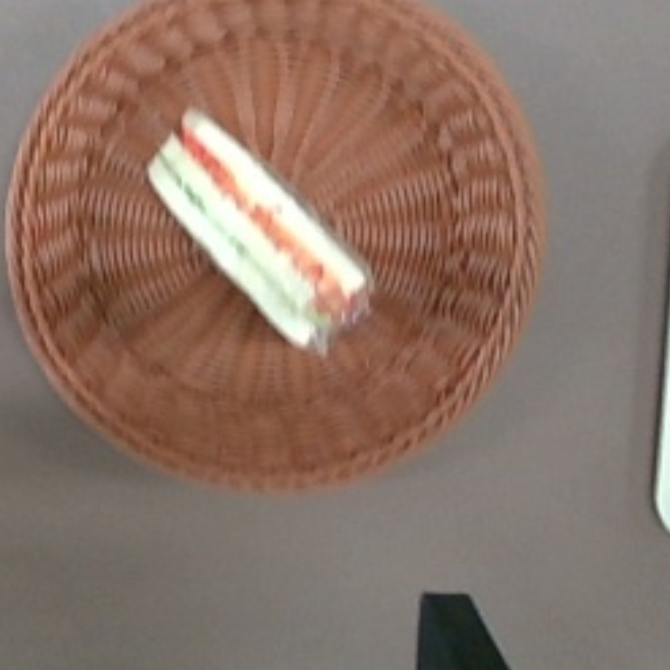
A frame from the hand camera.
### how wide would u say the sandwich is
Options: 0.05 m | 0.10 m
0.05 m

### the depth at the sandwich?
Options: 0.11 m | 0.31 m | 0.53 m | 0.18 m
0.53 m

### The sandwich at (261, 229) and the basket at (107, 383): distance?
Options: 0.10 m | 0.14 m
0.14 m

